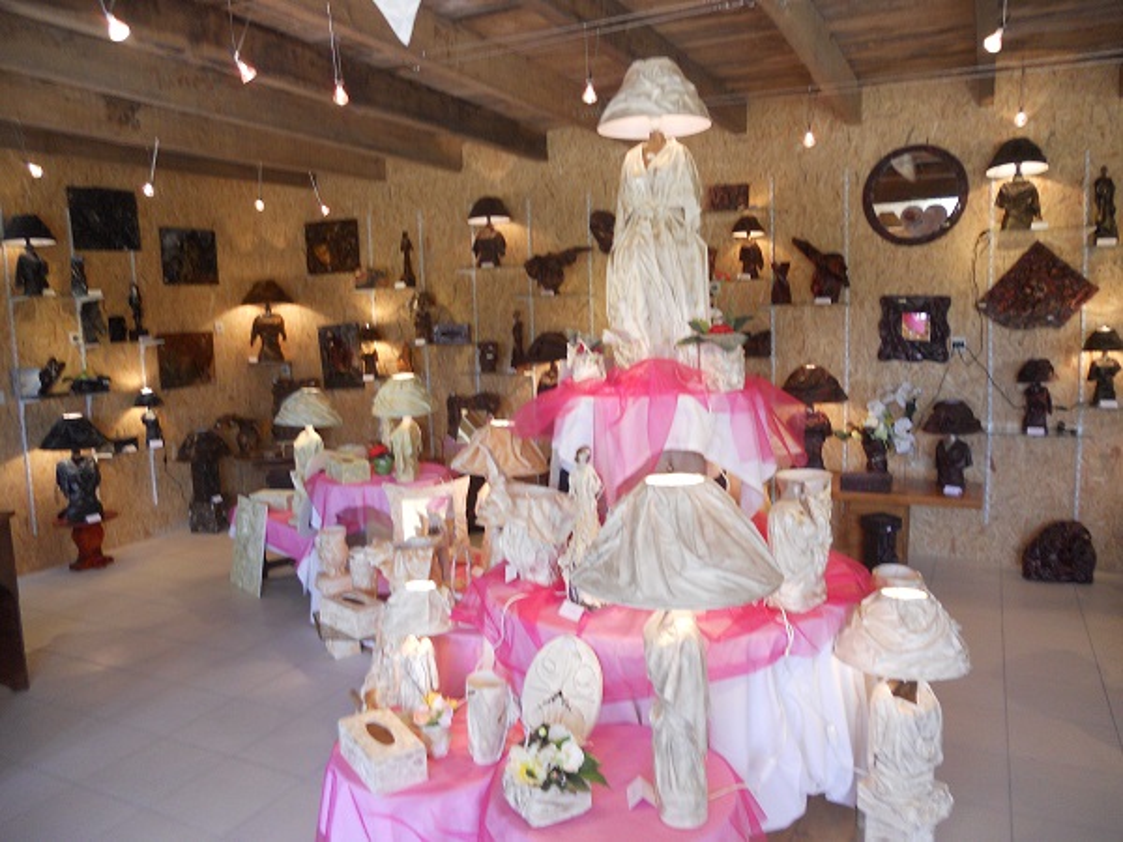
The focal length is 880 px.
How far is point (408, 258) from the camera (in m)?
6.301
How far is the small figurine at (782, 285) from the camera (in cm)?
520.9
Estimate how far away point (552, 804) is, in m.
2.150
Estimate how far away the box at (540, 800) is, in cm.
219.6
